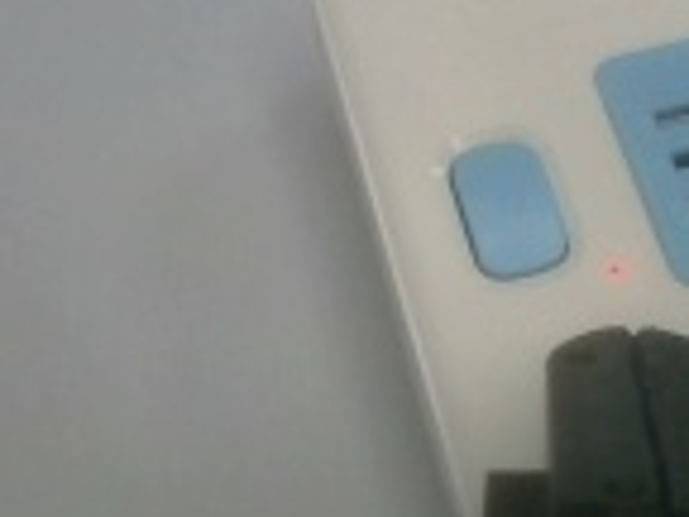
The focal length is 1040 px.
Query: How far is the spot at pixel 31,485 to the spot at pixel 433,107? Report lengths in cm.
Result: about 7.4 centimeters
Query: Measure how far the spot at pixel 88,59 and the spot at pixel 648,399 are from each other. Report lengths in cm.
Result: about 12.3 centimeters
Query: Which object lies further away from the lens, the spot at pixel 88,59 or the spot at pixel 31,485?
Result: the spot at pixel 88,59
Query: Find the distance between the spot at pixel 31,208 and the camera. Report lengths in cm.
Result: about 16.8 centimeters
Query: Depth to the spot at pixel 433,107, please. Report lengths in cm.
Result: about 13.3 centimeters
Query: How much is the distance from the spot at pixel 629,423 to the spot at pixel 145,476? Report lengths in cm.
Result: about 8.3 centimeters
